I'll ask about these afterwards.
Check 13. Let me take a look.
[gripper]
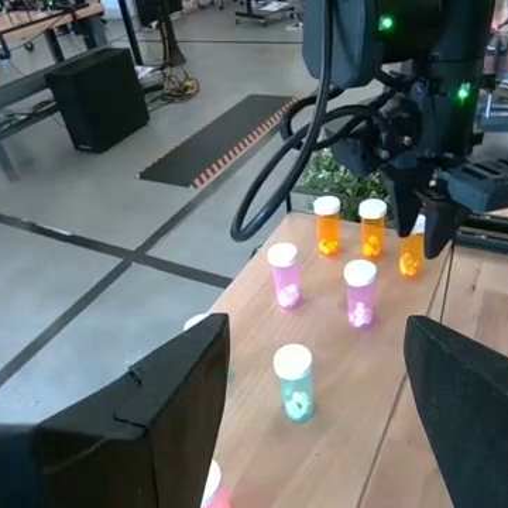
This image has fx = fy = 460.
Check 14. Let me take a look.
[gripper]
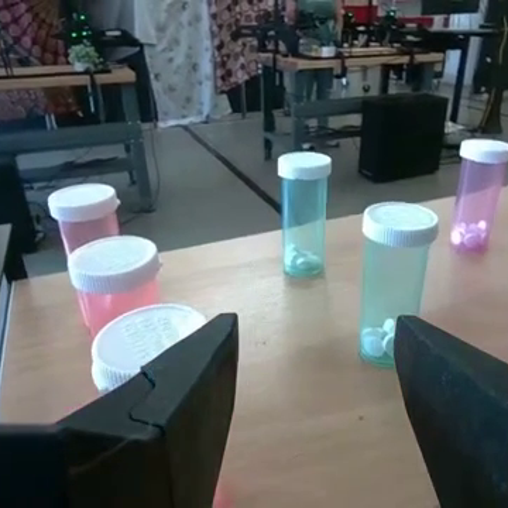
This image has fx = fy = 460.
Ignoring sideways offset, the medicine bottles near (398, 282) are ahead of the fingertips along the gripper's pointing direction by 5.8 cm.
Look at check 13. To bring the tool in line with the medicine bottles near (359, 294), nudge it right.
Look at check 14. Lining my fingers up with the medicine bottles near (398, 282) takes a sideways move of 3.2 cm to the right.
